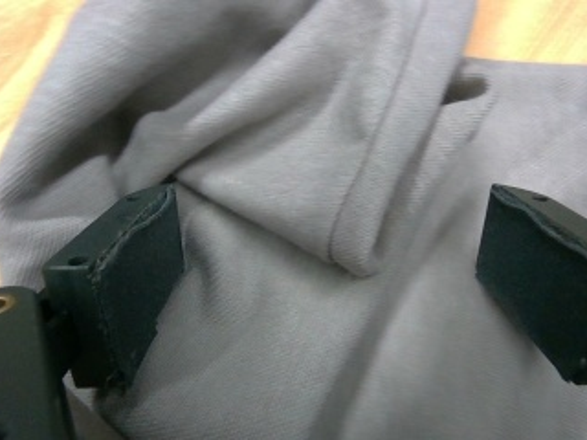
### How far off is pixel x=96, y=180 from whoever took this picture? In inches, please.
4.5 in

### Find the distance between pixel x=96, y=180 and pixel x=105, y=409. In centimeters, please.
6.1 cm

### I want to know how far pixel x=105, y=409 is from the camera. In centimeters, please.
8.7 cm

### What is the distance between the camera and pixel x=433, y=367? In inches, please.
3.9 in

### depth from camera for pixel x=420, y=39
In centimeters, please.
13.1 cm

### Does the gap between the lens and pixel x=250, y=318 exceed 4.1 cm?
Yes

